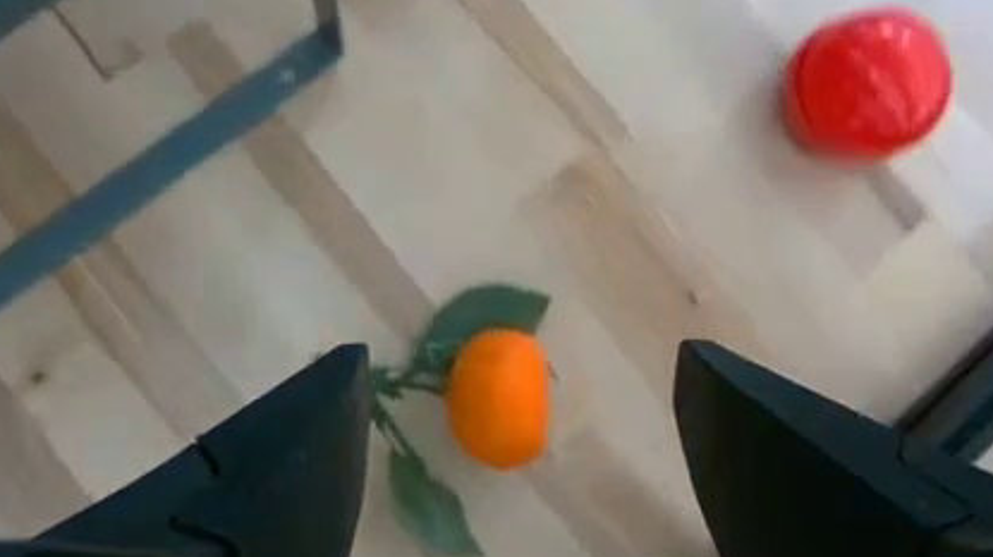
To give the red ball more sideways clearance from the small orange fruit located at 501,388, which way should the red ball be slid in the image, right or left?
right

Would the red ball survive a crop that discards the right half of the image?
no

